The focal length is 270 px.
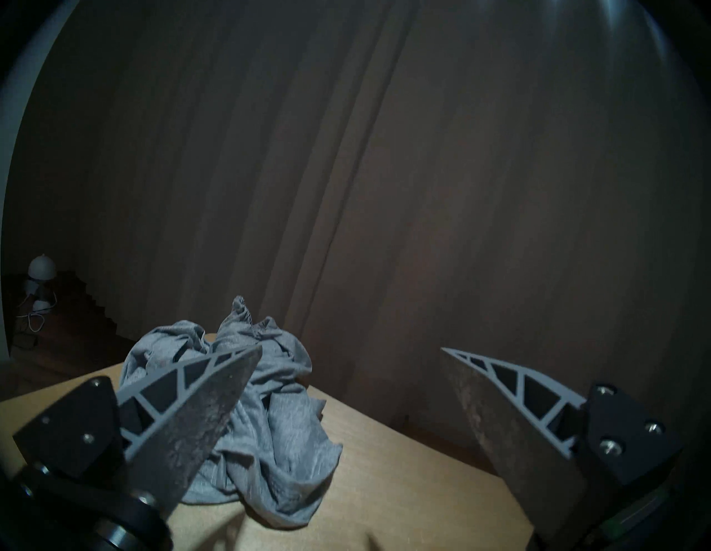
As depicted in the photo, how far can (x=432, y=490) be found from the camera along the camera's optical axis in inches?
8.55

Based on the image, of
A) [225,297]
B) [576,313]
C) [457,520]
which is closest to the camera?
[457,520]

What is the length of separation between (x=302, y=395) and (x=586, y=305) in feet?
2.600

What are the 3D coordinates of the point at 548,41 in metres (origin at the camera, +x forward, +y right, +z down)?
(0.631, 0.613, -0.724)

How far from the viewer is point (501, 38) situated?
2.200ft

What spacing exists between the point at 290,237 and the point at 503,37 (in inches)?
36.65

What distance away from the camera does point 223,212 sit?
1.004m

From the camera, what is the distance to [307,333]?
0.894 m

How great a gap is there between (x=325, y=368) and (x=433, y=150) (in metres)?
0.768

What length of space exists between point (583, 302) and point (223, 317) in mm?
1206

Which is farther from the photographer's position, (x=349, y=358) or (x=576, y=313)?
(x=349, y=358)

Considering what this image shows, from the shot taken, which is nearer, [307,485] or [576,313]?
[307,485]

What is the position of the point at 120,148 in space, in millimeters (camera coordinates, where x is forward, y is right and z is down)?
(1266, -1279, -699)

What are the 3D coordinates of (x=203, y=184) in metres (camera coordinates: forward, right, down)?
(1.021, -0.584, -0.358)

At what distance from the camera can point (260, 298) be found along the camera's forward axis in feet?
3.211

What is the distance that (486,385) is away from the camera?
77 millimetres

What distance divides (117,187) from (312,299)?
1.339 m

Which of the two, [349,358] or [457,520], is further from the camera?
[349,358]

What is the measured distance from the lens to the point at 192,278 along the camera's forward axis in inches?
41.39

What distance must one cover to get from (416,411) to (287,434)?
768 mm

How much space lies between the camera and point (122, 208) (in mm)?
1258

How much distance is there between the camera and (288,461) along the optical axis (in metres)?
0.175

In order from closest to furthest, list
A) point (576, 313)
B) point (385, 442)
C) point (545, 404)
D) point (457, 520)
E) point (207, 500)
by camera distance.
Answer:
1. point (545, 404)
2. point (207, 500)
3. point (457, 520)
4. point (385, 442)
5. point (576, 313)
